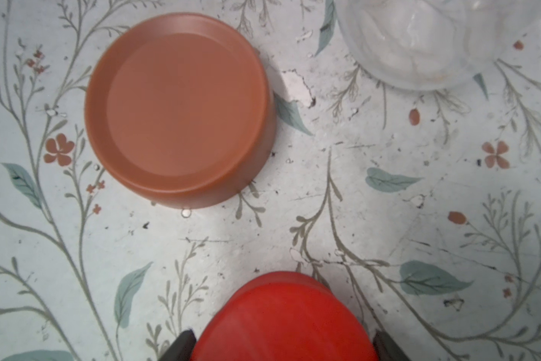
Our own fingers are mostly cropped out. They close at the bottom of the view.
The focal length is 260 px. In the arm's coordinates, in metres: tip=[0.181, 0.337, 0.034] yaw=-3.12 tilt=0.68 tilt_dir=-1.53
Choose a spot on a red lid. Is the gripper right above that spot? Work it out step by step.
Red lid: pixel (282, 358)
Spot straight below the gripper: (286, 348)
Error right in the picture ≈ -0.001 m
Error up in the picture ≈ 0.002 m
Picture right, in the arm's axes = (cos(yaw), sin(yaw)) = (cos(-3.12), sin(-3.12)) = (-1.000, -0.022)
Picture up, in the arm's axes = (-sin(yaw), cos(yaw)) = (0.022, -1.000)
Move = error right × picture right + error up × picture up = -0.001 × (-1.000, -0.022) + 0.002 × (0.022, -1.000) = (0.001, -0.002) m
New position = tip + move = (0.181, 0.337) + (0.001, -0.002) = (0.182, 0.335) m
Length of the move = √(0.001² + (-0.002)²) = 0.002 m
Lined up (within 0.02 m)? 0.002 < 0.02, so yes
